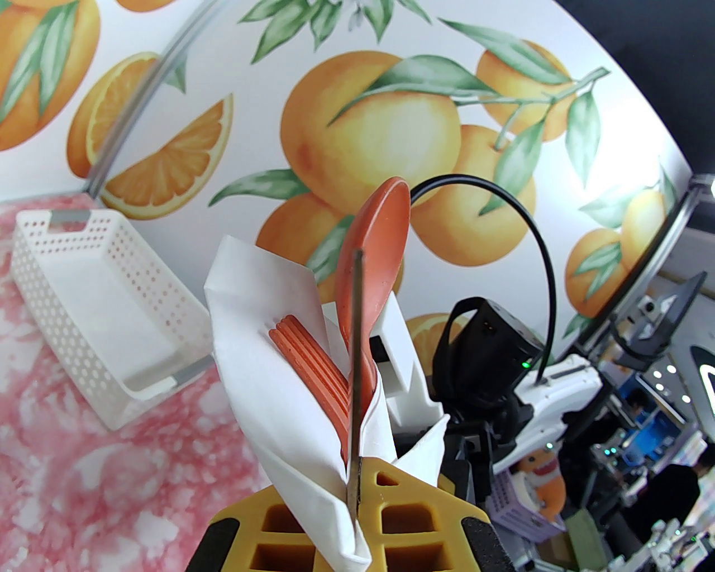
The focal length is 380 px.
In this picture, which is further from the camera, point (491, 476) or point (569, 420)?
point (569, 420)

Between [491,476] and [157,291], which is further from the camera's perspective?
[157,291]

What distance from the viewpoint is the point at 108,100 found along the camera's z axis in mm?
518

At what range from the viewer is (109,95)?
513mm

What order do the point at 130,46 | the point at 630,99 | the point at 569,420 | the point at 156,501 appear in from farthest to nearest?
the point at 630,99 > the point at 130,46 > the point at 569,420 > the point at 156,501

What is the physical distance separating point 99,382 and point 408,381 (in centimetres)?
30.3

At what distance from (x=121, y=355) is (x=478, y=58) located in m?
0.733

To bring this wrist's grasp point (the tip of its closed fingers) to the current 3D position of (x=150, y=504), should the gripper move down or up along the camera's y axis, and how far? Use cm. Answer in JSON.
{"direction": "down", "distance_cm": 16.7}

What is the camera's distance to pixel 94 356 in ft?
0.959

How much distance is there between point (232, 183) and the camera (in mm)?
645

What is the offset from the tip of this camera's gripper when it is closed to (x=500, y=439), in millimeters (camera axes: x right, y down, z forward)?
(133, 81, 186)

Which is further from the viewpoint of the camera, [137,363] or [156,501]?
[137,363]

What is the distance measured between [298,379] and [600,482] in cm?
377.3

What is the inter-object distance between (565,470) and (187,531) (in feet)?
12.108

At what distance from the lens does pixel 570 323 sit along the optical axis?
2.172 feet

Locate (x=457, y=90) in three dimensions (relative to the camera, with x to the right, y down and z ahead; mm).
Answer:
(192, -344, 571)

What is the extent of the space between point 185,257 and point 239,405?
690 millimetres

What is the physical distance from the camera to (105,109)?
531 millimetres

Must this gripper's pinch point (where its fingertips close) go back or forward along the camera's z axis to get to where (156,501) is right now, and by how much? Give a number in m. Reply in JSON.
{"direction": "forward", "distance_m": 0.198}

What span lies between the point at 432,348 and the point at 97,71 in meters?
0.797

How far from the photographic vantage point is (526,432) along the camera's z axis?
15.29 inches

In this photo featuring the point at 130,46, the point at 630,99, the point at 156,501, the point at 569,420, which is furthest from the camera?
the point at 630,99

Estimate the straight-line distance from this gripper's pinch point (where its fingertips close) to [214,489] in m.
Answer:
0.352

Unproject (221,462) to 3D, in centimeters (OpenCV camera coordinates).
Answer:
(-15.2, 21.0, 39.7)

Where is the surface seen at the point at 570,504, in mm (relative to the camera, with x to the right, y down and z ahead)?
(2042, 1994, 2522)

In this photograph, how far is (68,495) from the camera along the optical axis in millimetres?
218

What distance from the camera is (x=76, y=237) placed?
17.06 inches
